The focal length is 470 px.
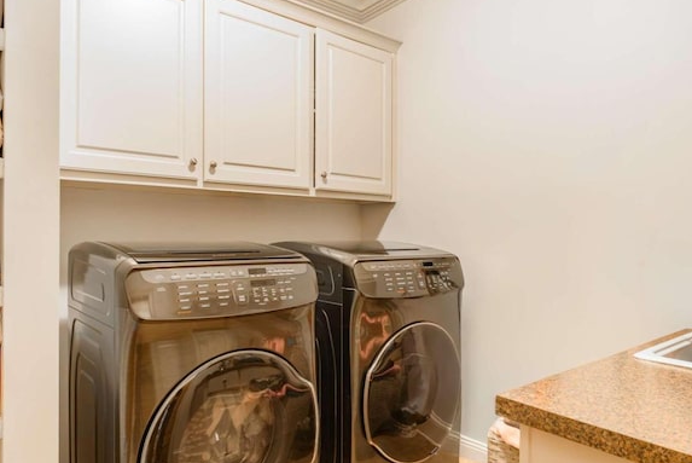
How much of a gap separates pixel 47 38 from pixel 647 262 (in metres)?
2.05

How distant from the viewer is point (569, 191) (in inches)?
77.4

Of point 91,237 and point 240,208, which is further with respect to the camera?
point 240,208

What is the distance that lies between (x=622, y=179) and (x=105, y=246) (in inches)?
72.7

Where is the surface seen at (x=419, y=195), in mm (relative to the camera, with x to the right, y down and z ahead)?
(397, -194, 2558)

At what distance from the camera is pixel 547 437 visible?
835 mm

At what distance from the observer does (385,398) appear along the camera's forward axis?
1.80 meters

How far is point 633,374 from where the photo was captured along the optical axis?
106 cm

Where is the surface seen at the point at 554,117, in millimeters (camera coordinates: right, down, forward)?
(883, -479, 2014)

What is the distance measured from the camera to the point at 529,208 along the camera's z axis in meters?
2.09

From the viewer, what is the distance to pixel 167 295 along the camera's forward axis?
127 cm

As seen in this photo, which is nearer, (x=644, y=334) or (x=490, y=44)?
(x=644, y=334)

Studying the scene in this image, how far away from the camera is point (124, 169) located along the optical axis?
1.77 metres

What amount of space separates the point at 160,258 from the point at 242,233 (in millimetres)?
1099

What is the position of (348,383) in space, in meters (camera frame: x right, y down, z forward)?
(0.01, 0.56, 1.72)

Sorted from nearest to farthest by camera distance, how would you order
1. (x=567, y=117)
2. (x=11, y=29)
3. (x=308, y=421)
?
(x=11, y=29)
(x=308, y=421)
(x=567, y=117)

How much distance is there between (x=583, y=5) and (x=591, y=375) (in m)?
1.57

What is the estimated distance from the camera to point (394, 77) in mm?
2671

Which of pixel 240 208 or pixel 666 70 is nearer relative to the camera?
pixel 666 70

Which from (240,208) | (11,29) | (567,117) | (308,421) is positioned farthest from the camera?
(240,208)

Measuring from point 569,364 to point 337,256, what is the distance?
42.5 inches

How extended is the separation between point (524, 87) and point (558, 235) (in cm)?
67

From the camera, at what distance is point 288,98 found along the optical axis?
2.21 metres
